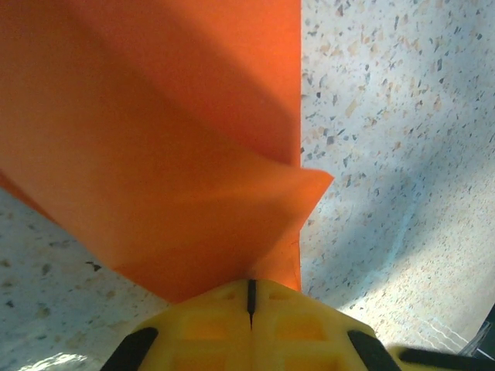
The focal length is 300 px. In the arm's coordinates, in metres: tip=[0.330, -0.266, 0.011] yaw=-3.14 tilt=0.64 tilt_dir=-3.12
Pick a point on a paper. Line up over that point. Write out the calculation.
Paper: pixel (155, 139)
Going straight down, the gripper lands at: (247, 291)
Offset right in the picture ≈ -0.022 m
Offset up in the picture ≈ 0.054 m
Picture right, in the arm's axes = (cos(yaw), sin(yaw)) = (cos(-3.14), sin(-3.14)) = (-1.000, -0.002)
Picture up, in the arm's axes = (-sin(yaw), cos(yaw)) = (0.002, -1.000)
Move = offset right × picture right + offset up × picture up = -0.022 × (-1.000, -0.002) + 0.054 × (0.002, -1.000) = (0.022, -0.054) m
New position = tip + move = (0.330, -0.266) + (0.022, -0.054) = (0.352, -0.320) m
Distance to move = √(0.022² + (-0.054)²) = 0.058 m
Lined up to begin with (within 0.02 m)? 0.058 ≥ 0.02, so no
